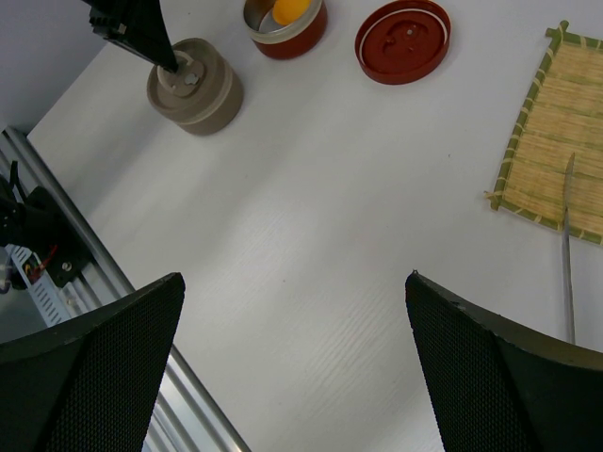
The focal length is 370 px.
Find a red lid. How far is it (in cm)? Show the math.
Position in the image: (402, 40)
Edges: (355, 42), (448, 42)
Size in pixels = 448 − 355 = 93 px
Physical size ≈ 11.7 cm
Distance = focal length × physical size ÷ size in pixels = 370 × 11.7 ÷ 93 = 46.5 cm
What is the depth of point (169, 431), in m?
0.432
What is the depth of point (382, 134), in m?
0.448
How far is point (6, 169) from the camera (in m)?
0.683
